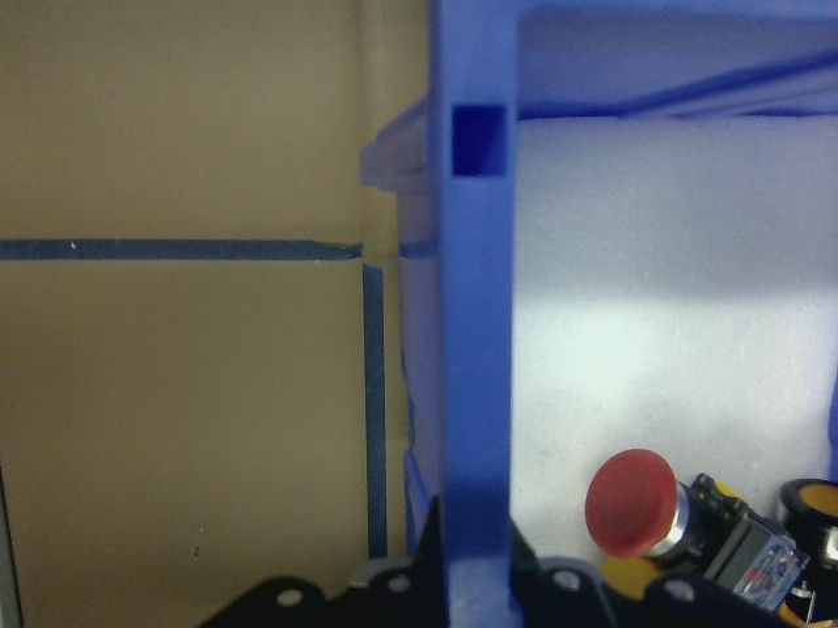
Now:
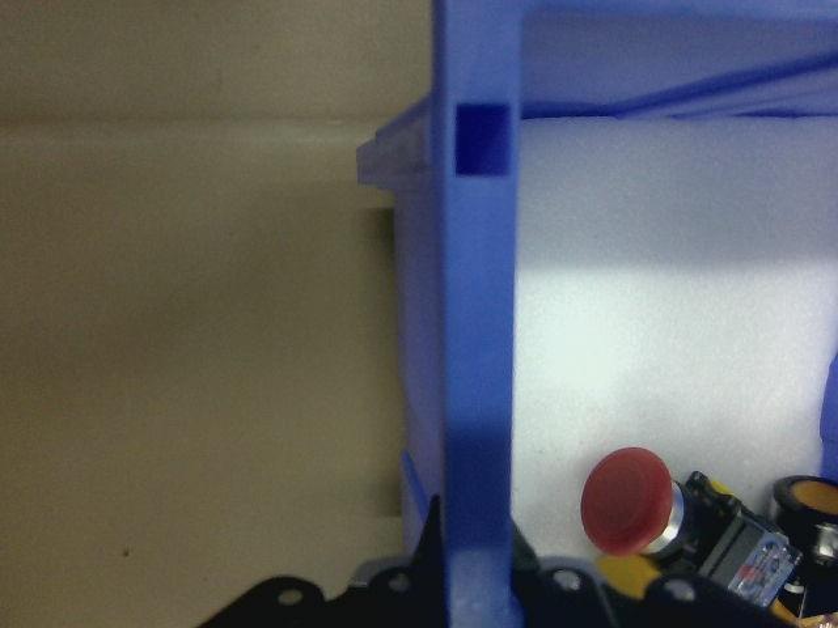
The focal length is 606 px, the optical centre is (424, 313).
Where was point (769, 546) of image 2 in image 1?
moved
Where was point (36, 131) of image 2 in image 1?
out of view
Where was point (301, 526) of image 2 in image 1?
[158, 112]
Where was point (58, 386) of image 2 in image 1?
out of view
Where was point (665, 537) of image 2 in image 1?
moved
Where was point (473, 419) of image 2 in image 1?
moved
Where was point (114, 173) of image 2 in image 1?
out of view
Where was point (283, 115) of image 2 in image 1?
out of view
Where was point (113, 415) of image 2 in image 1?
out of view
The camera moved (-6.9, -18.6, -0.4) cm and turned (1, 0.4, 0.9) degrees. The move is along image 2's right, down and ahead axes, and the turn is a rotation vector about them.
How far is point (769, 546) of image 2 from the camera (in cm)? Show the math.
In image 1: it moved, so can't triangulate
Depth ≈ 20.6 cm
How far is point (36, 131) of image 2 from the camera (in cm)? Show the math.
In image 1: out of view, so can't triangulate
Depth ≈ 24.6 cm
